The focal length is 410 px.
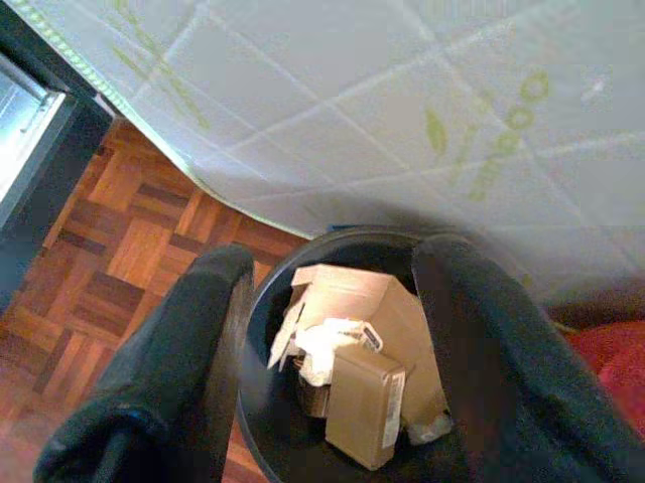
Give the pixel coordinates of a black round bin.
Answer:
(302, 443)

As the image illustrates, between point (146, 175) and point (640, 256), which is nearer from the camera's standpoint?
point (640, 256)

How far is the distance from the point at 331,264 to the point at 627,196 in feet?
0.949

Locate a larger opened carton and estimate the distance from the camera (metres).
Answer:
[349, 297], 0.493 metres

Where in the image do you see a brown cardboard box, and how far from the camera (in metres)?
(365, 404), 0.482 metres

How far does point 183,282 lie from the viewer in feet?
0.245

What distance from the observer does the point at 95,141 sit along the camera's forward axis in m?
0.853

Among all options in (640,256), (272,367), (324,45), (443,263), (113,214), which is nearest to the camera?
(443,263)

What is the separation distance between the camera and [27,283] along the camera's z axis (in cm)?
80.5

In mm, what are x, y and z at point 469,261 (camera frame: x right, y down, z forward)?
(30, 5, 84)

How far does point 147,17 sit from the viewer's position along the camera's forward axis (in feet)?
0.873

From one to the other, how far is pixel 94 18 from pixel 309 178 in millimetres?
230

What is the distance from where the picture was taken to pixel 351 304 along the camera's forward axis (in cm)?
49.7

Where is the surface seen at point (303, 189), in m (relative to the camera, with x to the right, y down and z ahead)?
(-0.022, -0.056, 0.481)

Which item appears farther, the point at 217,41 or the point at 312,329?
the point at 312,329

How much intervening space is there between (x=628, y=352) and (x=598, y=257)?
3.29 inches

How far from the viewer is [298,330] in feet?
1.565

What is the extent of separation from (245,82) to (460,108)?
15.4 cm

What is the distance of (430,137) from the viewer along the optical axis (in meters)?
0.281

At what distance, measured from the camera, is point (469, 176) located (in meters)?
0.313
